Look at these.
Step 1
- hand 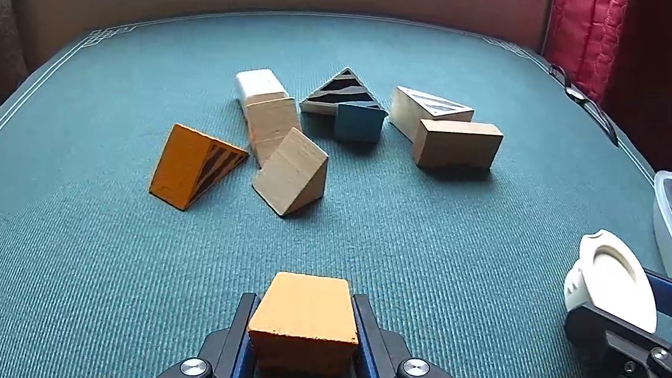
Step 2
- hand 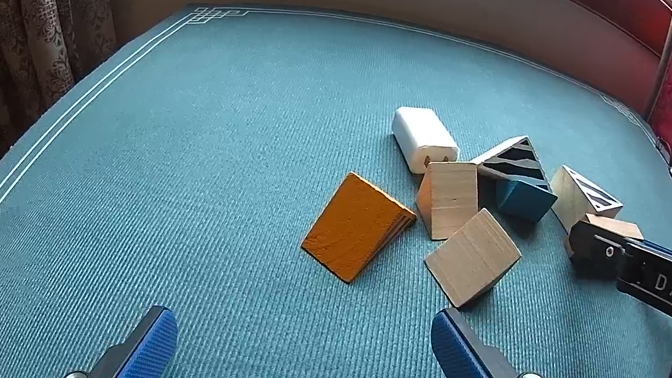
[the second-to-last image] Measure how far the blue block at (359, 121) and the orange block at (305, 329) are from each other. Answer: 14.9 cm
